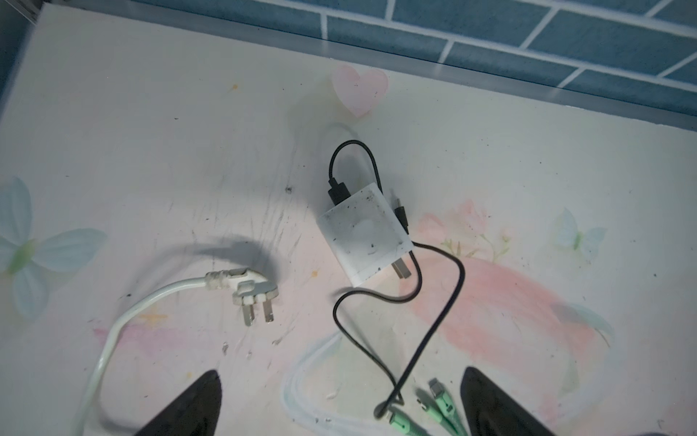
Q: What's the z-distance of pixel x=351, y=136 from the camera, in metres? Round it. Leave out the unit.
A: 0.22
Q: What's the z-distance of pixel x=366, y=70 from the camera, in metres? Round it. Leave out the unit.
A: 0.23
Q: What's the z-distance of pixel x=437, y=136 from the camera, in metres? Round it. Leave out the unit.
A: 0.22
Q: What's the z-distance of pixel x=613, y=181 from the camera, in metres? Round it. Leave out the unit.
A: 0.22
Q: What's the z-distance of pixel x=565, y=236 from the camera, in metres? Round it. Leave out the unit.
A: 0.21
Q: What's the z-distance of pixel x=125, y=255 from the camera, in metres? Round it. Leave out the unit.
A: 0.21
